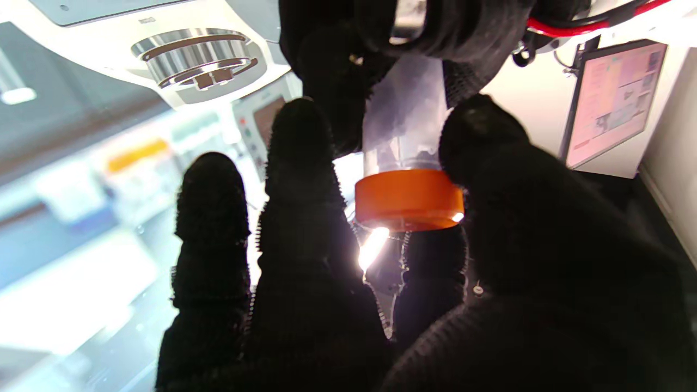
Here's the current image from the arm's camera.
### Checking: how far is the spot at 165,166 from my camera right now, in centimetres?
62.2cm

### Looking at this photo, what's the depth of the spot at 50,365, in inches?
19.1in

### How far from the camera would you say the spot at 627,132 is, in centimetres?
88.3cm

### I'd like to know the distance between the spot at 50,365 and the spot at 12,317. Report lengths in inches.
4.2in

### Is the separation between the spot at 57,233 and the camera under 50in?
Yes

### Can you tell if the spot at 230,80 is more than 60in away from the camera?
No

